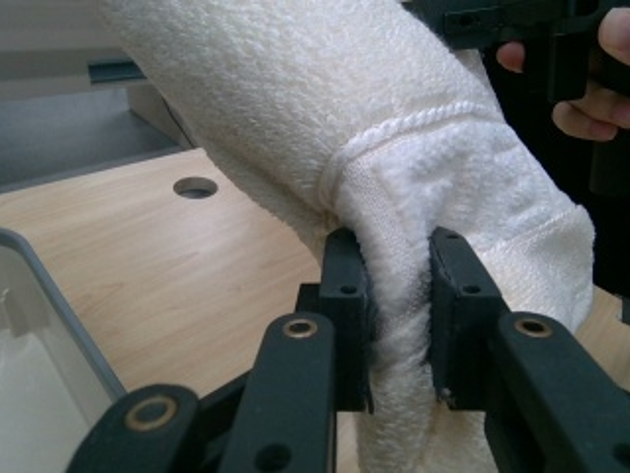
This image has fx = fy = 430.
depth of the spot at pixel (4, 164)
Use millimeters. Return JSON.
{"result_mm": 1528}

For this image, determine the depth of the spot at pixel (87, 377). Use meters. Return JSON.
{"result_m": 0.231}

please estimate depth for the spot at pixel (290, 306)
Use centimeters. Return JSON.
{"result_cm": 37.8}

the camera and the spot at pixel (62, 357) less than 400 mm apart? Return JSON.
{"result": true}

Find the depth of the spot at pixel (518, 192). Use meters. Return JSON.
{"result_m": 0.129}

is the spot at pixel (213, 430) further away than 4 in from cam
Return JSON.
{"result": false}

